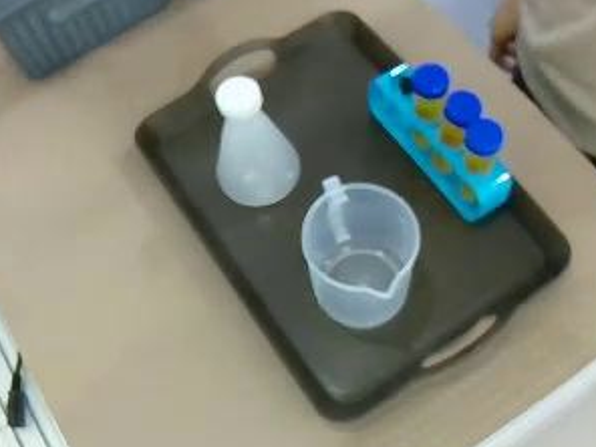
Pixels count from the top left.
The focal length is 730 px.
Operator: Report the depth difference of point column 268, row 29 with respect to point column 331, row 299.
[1] 124 mm [2] 240 mm [3] 64 mm
Robot: 2
Operator: Which sits further from the lens, point column 375, row 270 or point column 472, row 19?
[1] point column 375, row 270 [2] point column 472, row 19
Robot: 2
Operator: Between point column 248, row 65 and point column 439, row 359, which is nearer the lens?
[1] point column 248, row 65 [2] point column 439, row 359
Robot: 2
Operator: how about point column 83, row 37, is it farther than 2000 mm from the camera
[1] No [2] Yes
Robot: 1
Operator: How far off is point column 331, row 299 from point column 375, row 270?
[1] 96 mm [2] 168 mm
Robot: 1
